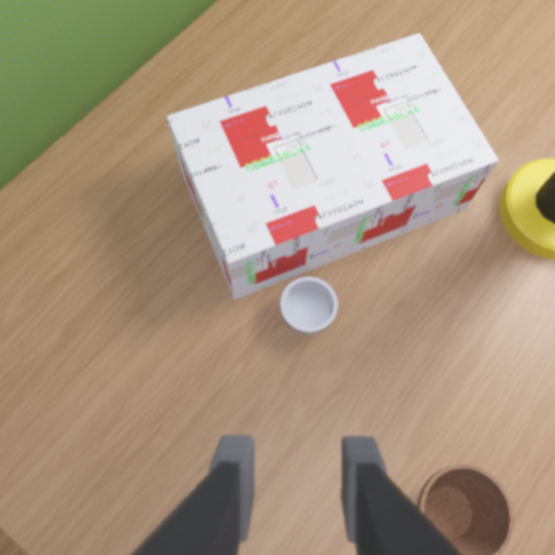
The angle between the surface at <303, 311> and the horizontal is 0°.
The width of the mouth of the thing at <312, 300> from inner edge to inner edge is 0.039 meters.
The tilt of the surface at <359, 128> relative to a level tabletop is 0°.
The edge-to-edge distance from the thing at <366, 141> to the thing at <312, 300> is 0.011 meters.
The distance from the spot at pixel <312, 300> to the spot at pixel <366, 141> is 0.134 meters.
